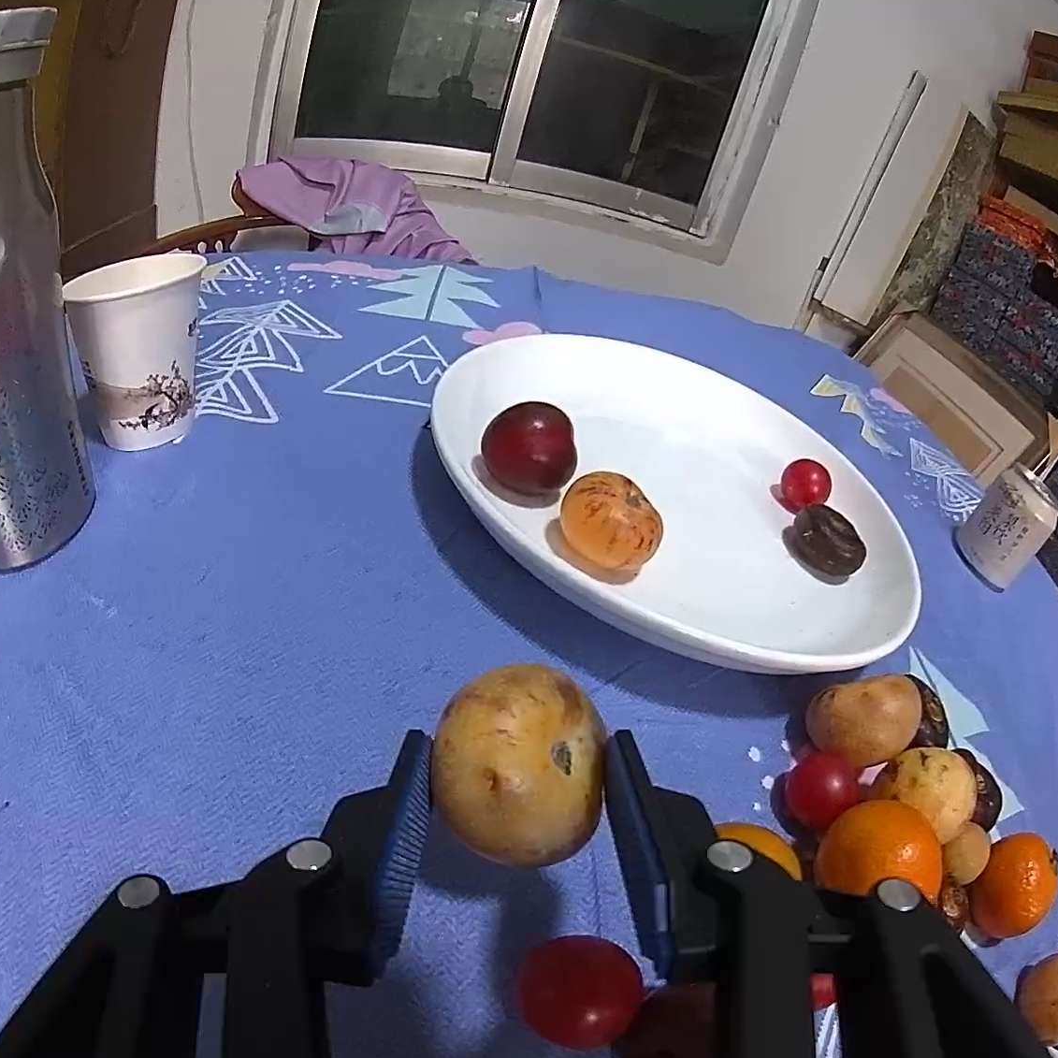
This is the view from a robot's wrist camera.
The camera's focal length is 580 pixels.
Q1. Does the plum stay within the width that fits between gripper fingers opened to 30 millimeters? Return a boolean.
A1. False

Q2. Benchmarked against the plum, is the tan round fruit seen at [517, 765] farther or closer from the viewer's standpoint?
A2. closer

Q3. For reaching the plum, does the tan round fruit seen at [517, 765] go up or down in the picture?
A3. up

